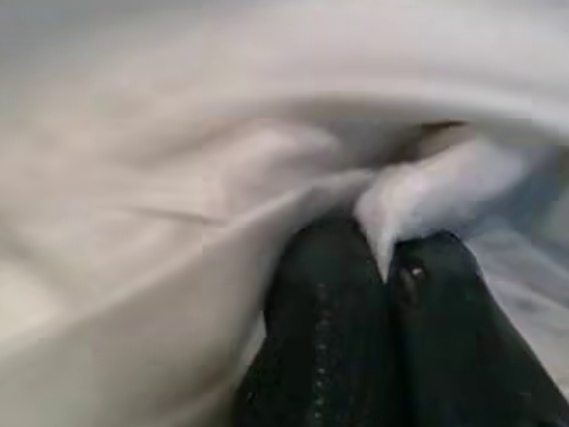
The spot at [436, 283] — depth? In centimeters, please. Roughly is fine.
7 centimeters.

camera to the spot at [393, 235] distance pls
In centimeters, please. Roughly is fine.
8 centimeters.

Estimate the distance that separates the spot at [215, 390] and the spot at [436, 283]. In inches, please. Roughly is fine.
1 inch.

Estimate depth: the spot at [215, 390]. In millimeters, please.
78 millimeters.

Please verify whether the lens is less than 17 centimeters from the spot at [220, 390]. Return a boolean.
True

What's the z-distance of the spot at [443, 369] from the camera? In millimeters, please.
62 millimeters.

